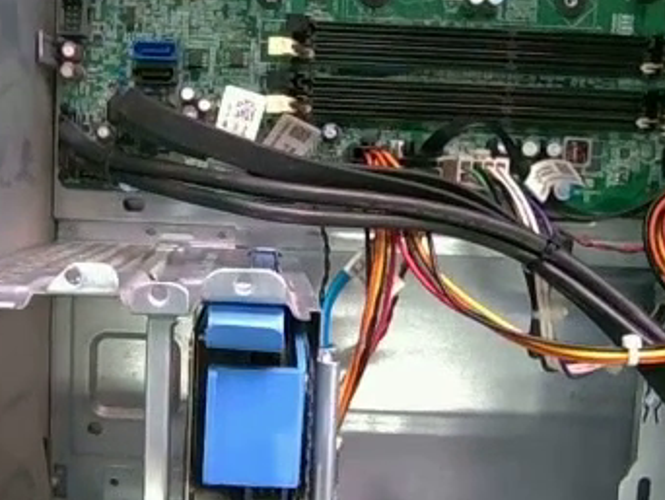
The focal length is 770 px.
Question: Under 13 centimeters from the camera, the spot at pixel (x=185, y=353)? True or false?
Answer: False

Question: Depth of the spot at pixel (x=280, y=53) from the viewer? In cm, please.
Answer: Approx. 27.7 centimeters

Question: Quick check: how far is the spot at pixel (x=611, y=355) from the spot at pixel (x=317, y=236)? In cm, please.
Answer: Approx. 11.9 centimeters

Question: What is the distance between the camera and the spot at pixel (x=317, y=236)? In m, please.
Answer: Approx. 0.304 meters

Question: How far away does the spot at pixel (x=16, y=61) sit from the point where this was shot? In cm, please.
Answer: Approx. 24.7 centimeters

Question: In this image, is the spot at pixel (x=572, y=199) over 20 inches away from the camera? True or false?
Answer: False

